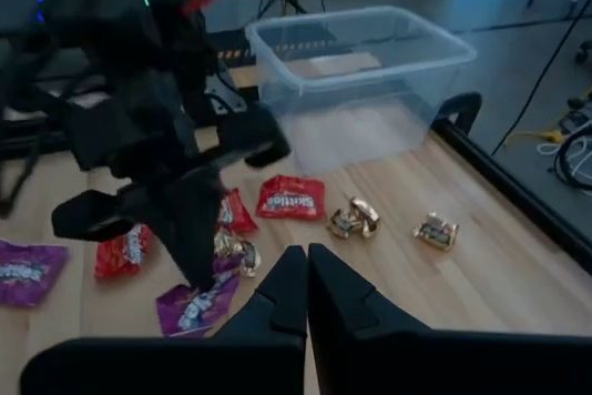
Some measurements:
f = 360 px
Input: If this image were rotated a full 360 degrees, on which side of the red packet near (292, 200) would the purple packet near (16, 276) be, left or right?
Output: left
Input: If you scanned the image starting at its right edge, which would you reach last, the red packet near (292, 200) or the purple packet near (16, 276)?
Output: the purple packet
